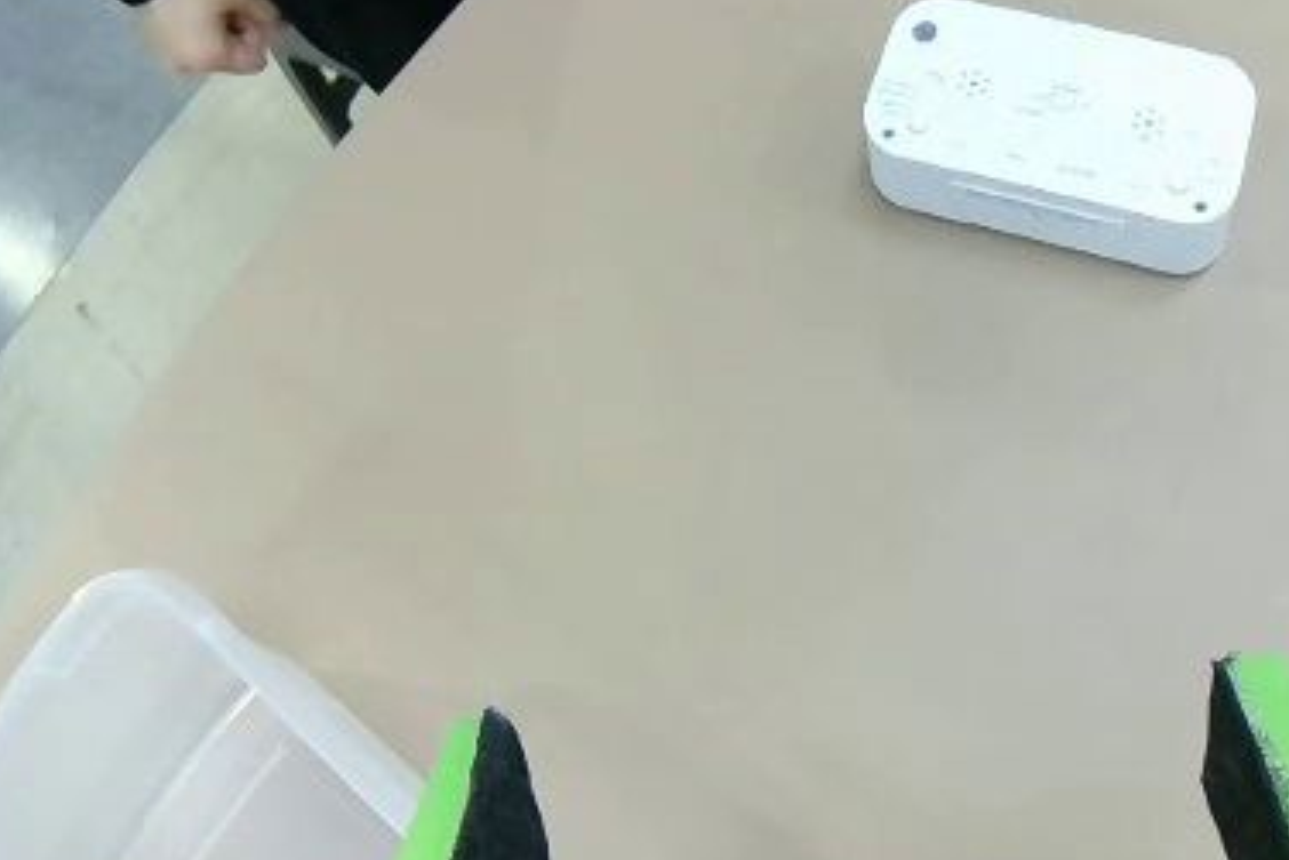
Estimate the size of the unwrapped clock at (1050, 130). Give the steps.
True size ≈ 13.5 cm
Opposite edges: (872, 85), (1241, 178)
Size in pixels = √((1241 - 872)² + (178 - 85)²) = 381 px
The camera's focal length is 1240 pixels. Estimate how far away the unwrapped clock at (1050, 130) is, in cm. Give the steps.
Depth = focal length × true size / size in pixels = 1240 × 13.5 / 381 = 43.9 cm
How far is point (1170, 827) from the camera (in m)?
0.389
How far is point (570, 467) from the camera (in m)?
0.462
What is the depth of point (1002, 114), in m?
0.428
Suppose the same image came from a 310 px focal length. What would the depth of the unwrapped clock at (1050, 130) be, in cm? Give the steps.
Depth = focal length × true size / size in pixels = 310 × 13.5 / 381 = 11.0 cm
